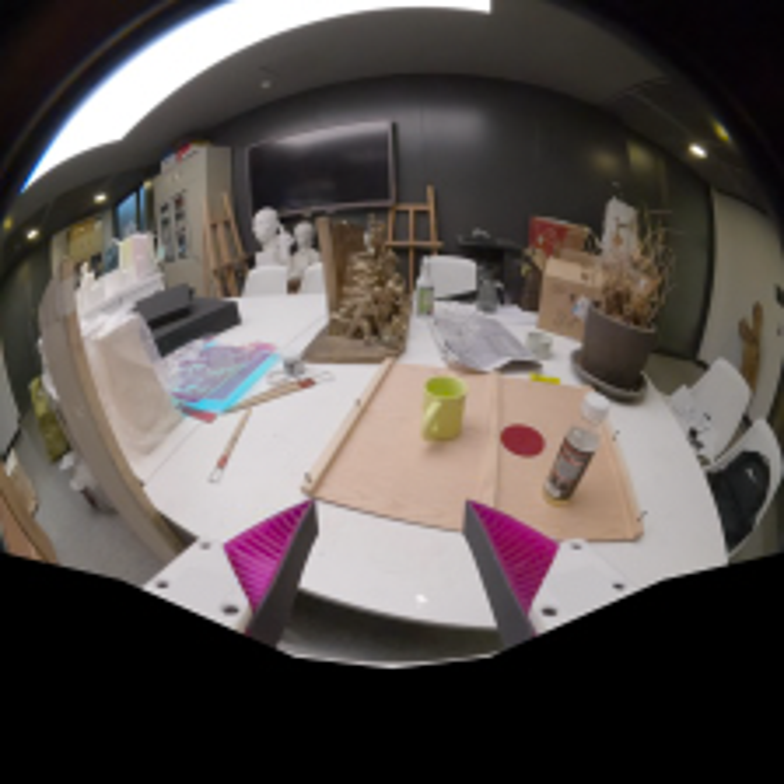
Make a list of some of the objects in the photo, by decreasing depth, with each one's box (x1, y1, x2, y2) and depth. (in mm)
black television: [248, 122, 396, 217], 2133 mm
cardboard box: [528, 217, 592, 259], 1820 mm
clear plastic bottle: [416, 259, 434, 315], 1028 mm
newspaper: [430, 308, 539, 371], 916 mm
cardboard box: [539, 252, 602, 340], 888 mm
brown sculpture: [329, 217, 410, 350], 816 mm
paintbrush: [231, 378, 315, 413], 700 mm
potted dried plant: [581, 210, 676, 392], 583 mm
dark red disc: [500, 424, 546, 458], 549 mm
brown drawing board: [308, 364, 640, 542], 502 mm
yellow-green mug: [420, 378, 466, 441], 502 mm
clear plastic bottle: [542, 392, 609, 504], 348 mm

